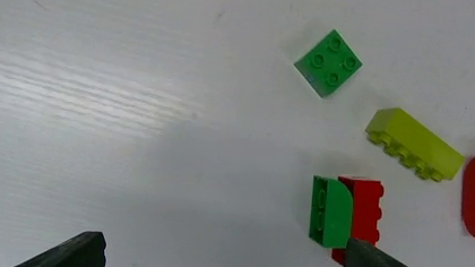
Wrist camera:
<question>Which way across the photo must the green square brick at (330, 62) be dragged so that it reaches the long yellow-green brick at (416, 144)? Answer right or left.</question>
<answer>Right.</answer>
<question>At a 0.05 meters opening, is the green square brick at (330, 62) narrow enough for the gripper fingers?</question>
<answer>Yes.</answer>
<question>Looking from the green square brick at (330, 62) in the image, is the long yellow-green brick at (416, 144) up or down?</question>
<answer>Down.</answer>
